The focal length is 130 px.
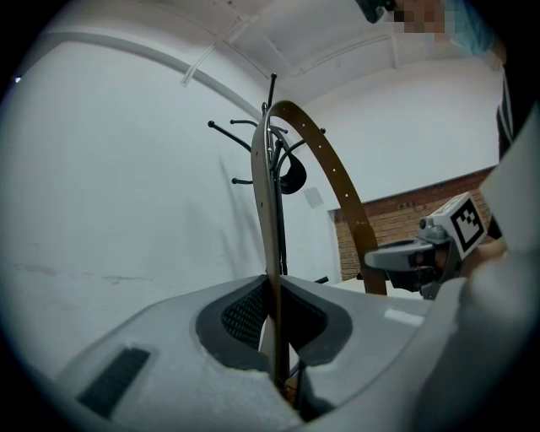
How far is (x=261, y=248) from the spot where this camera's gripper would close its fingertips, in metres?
0.60

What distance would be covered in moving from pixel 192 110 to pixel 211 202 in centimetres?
51.8

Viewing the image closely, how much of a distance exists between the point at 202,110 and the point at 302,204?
107.6cm

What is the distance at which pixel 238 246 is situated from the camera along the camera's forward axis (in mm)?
576

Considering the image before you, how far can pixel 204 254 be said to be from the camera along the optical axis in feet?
1.47

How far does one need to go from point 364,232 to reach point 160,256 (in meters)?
0.55

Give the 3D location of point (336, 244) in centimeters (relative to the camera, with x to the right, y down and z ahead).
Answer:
(72.7, 32.9, 130.0)

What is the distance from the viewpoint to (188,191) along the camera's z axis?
44.6 centimetres

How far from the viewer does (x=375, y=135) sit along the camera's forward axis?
1030 millimetres

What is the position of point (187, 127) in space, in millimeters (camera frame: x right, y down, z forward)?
(-388, -408, 467)

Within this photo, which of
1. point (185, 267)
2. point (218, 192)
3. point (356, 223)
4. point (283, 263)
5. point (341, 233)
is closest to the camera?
point (356, 223)

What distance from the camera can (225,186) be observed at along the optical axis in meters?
0.59

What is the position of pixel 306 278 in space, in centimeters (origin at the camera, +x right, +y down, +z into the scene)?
(31.0, 54.4, 100.3)

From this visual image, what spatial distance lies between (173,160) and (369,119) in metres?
1.93

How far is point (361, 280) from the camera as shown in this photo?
834mm

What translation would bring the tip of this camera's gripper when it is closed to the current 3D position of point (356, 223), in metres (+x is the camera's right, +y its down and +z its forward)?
(0.135, -0.039, 0.078)

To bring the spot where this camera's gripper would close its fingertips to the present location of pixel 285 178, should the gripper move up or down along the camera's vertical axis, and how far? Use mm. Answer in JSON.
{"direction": "up", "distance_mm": 201}

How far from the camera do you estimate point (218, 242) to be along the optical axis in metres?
0.51

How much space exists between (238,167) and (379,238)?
1.43m

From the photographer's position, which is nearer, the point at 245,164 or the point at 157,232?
the point at 157,232

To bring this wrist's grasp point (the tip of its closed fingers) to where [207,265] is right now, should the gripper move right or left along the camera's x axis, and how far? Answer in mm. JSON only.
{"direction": "left", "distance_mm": 253}

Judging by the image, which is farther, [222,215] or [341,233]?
[341,233]

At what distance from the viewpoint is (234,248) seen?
1.841 feet

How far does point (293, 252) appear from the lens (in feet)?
3.02

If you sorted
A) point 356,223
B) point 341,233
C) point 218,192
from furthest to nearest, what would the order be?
point 341,233 > point 218,192 > point 356,223

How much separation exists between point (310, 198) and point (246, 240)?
3.037ft

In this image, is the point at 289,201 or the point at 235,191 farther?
the point at 289,201
